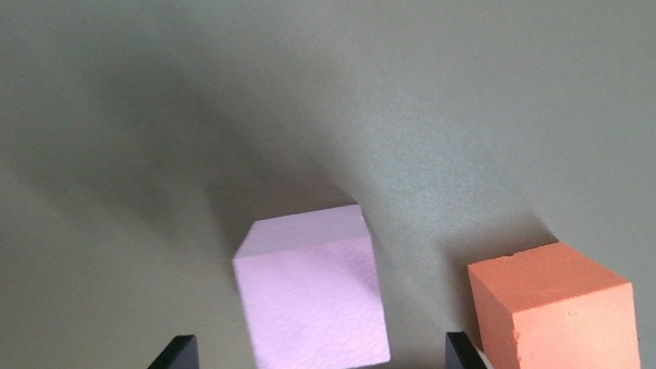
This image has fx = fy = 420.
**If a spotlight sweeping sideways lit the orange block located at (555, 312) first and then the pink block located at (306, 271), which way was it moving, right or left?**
left

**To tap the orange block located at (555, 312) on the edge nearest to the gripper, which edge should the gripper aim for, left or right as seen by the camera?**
left

